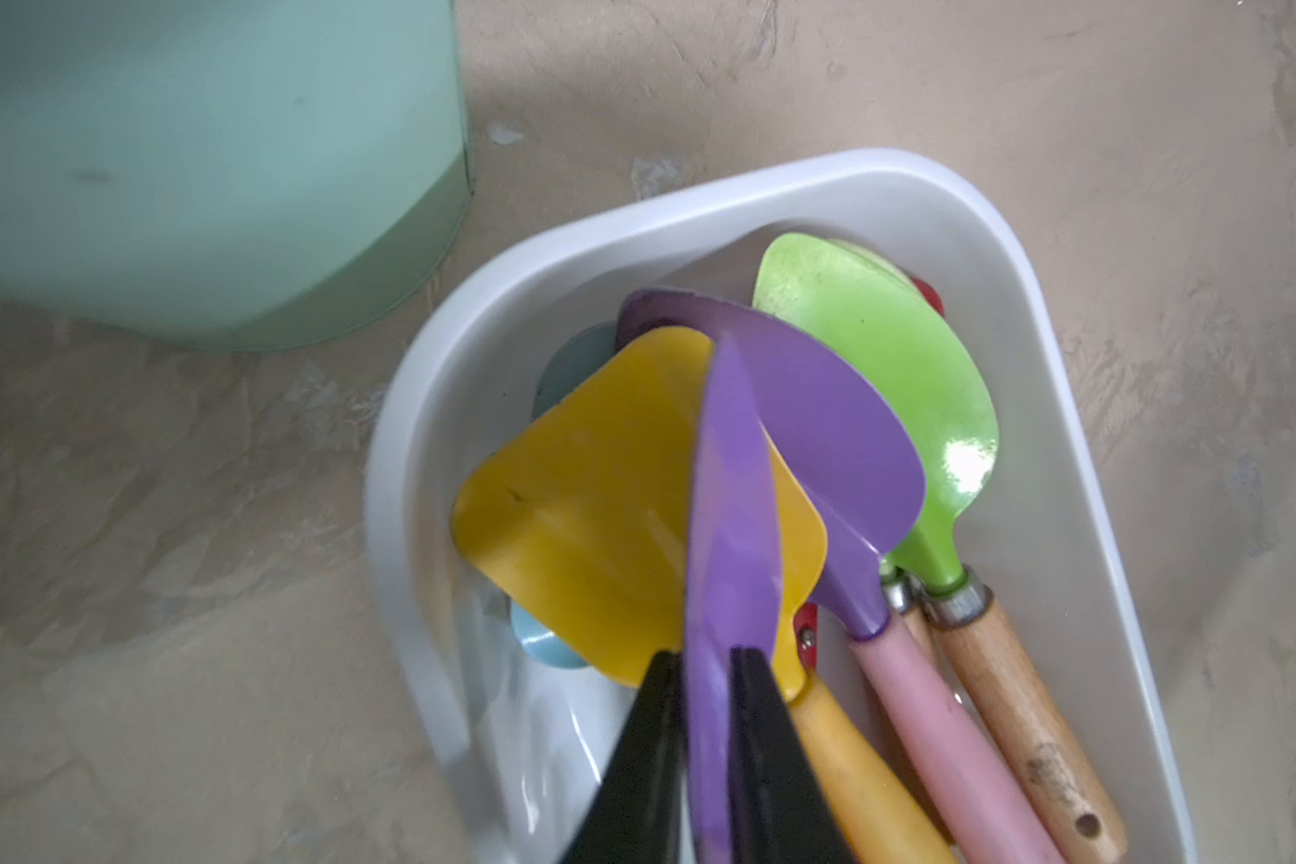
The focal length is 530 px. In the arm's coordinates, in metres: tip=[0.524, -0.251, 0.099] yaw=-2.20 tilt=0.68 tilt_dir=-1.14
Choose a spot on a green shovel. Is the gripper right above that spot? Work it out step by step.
Green shovel: at (891, 373)
Spot straight below the gripper: (629, 582)
Gap right in the image ≈ 0.065 m
Gap up in the image ≈ 0.057 m
Image right, in the arm's axes = (cos(yaw), sin(yaw)) = (cos(-2.20), sin(-2.20)) = (-0.589, -0.808)
Image up, in the arm's axes = (-sin(yaw), cos(yaw)) = (0.808, -0.589)
Move = gap right × image right + gap up × image up = 0.065 × (-0.589, -0.808) + 0.057 × (0.808, -0.589) = (0.008, -0.086) m
Goal = tip + move = (0.524, -0.251) + (0.008, -0.086) = (0.532, -0.337) m
Distance to move = √(0.008² + (-0.086)²) = 0.086 m
Lined up (within 0.02 m)? 0.086 ≥ 0.02, so no
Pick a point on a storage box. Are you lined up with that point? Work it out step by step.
Storage box: at (800, 176)
Spot straight below the gripper: (629, 582)
Gap right in the image ≈ 0.029 m
Gap up in the image ≈ 0.099 m
Image right, in the arm's axes = (cos(yaw), sin(yaw)) = (cos(-2.20), sin(-2.20)) = (-0.589, -0.808)
Image up, in the arm's axes = (-sin(yaw), cos(yaw)) = (0.808, -0.589)
Move = gap right × image right + gap up × image up = 0.029 × (-0.589, -0.808) + 0.099 × (0.808, -0.589) = (0.063, -0.082) m
Goal = tip + move = (0.524, -0.251) + (0.063, -0.082) = (0.587, -0.333) m
Distance to move = √(0.063² + (-0.082)²) = 0.103 m
Lined up (within 0.02 m)? 0.103 ≥ 0.02, so no
